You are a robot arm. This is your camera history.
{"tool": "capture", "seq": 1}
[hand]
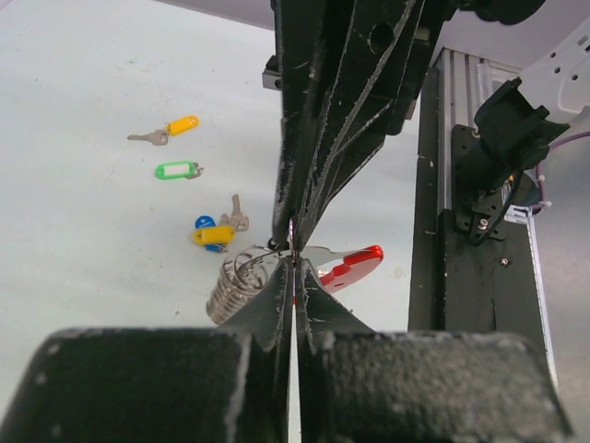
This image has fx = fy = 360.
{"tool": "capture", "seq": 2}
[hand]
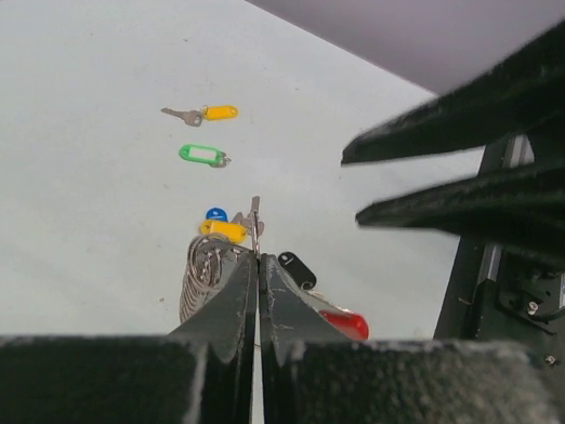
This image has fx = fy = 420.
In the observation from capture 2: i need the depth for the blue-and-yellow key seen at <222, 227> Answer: Roughly 43.6 cm from the viewpoint.
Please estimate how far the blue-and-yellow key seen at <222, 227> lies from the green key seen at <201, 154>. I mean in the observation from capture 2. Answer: 10.6 cm or so.
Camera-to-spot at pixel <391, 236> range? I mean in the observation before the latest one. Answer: It's about 46.1 cm away.
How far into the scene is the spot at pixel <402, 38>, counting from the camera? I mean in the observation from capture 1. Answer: About 14.0 cm from the camera.
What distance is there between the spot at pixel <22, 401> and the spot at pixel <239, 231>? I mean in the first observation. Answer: It's about 40.4 cm.
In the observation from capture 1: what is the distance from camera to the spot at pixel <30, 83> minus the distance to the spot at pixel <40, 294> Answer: Roughly 13.7 cm.
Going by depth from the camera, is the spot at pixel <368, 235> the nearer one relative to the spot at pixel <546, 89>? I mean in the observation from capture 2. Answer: No
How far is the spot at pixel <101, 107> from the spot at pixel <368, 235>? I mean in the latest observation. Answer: About 35.3 cm, straight-line.
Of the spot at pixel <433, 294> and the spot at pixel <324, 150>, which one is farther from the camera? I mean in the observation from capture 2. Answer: The spot at pixel <324, 150> lies farther out.
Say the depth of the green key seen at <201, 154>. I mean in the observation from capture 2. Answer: Roughly 49.2 cm.
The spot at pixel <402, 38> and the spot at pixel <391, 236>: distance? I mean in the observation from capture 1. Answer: It's about 34.2 cm.
